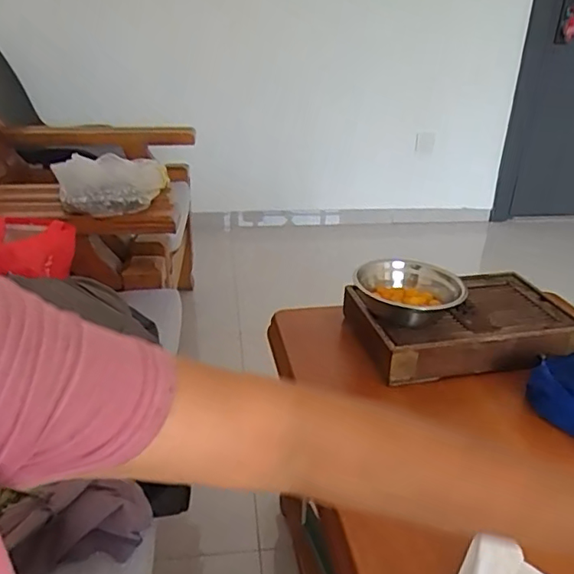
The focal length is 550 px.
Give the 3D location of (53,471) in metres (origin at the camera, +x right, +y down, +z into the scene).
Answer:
(-0.107, 0.084, 0.251)

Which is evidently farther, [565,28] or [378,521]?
[565,28]

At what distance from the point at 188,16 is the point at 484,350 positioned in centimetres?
134.5

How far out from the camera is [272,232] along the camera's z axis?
2.66 metres

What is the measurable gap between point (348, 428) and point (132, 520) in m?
0.37

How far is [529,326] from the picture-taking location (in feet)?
2.71

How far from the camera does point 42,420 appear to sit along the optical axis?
0.771ft

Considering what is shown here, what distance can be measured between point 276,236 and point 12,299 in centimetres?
242.6

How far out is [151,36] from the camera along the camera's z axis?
5.712 feet

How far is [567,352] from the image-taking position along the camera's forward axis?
0.84 m

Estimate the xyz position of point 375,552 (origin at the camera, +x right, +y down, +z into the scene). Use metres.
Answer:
(0.089, 0.269, 0.557)

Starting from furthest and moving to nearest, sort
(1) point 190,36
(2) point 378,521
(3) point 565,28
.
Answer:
(3) point 565,28, (1) point 190,36, (2) point 378,521

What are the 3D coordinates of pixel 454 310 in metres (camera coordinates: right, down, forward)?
(0.267, 0.037, 0.878)

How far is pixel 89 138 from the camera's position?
1.81m

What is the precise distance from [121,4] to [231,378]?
1.72 m

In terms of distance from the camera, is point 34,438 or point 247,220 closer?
point 34,438

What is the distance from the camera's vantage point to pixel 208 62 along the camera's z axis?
194.9 cm

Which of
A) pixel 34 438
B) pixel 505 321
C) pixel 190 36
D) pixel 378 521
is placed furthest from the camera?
pixel 190 36

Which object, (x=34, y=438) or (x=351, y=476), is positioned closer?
(x=34, y=438)

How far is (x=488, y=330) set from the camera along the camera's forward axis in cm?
83.0

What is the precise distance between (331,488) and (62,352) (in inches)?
6.26

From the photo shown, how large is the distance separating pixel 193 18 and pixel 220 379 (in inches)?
61.43

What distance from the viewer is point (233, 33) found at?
1.59 m
